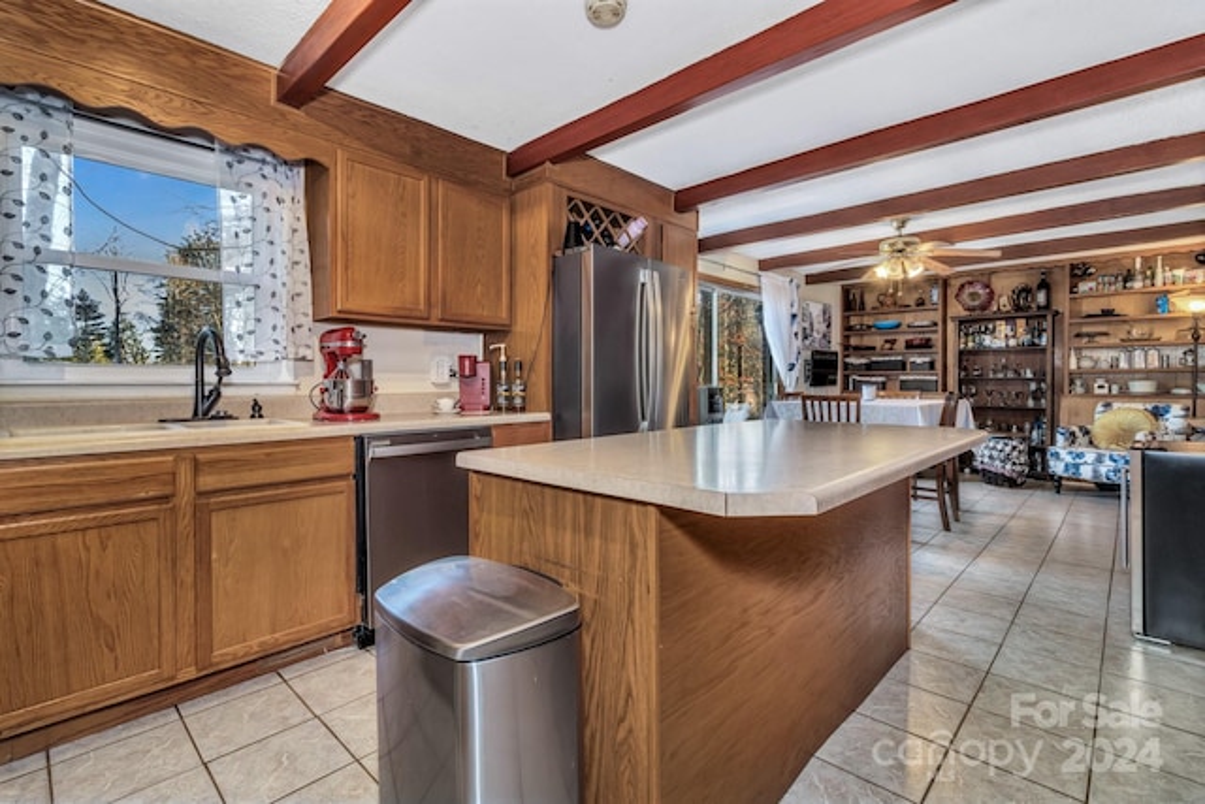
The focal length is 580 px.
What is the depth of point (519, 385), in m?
3.28
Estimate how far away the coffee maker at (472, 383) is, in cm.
317.8
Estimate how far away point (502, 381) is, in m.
3.28
